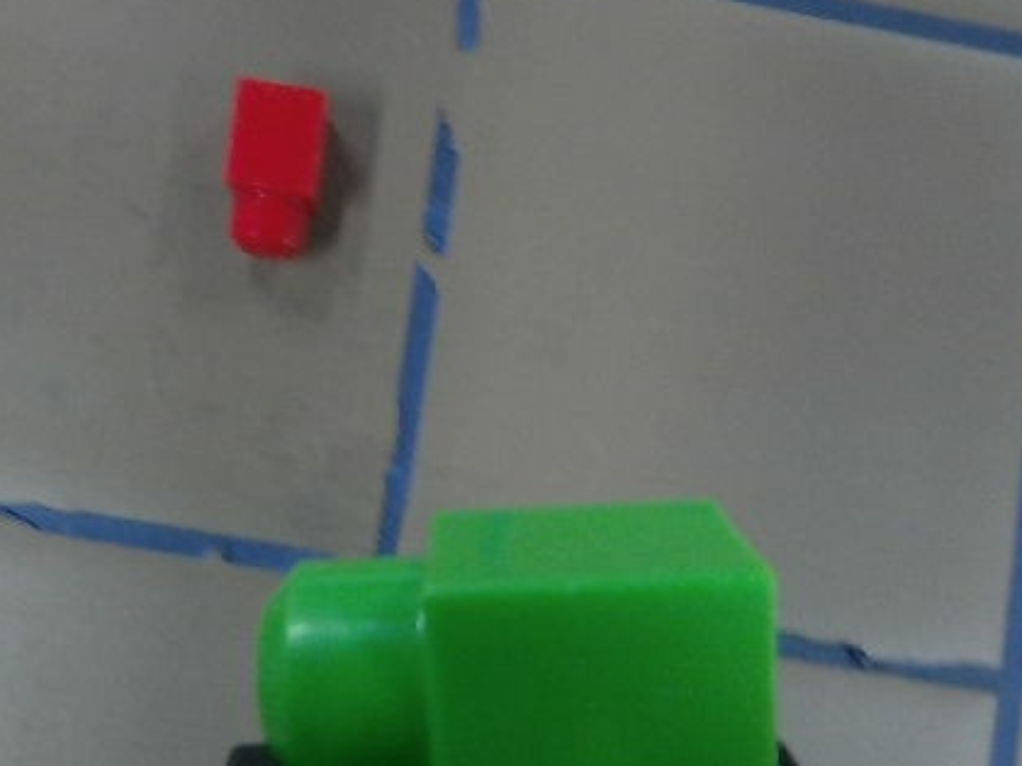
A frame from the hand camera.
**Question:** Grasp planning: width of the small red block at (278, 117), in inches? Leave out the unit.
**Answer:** 1.2

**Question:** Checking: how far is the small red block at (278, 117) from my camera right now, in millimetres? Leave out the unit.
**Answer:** 385

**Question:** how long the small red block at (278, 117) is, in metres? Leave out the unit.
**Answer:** 0.059

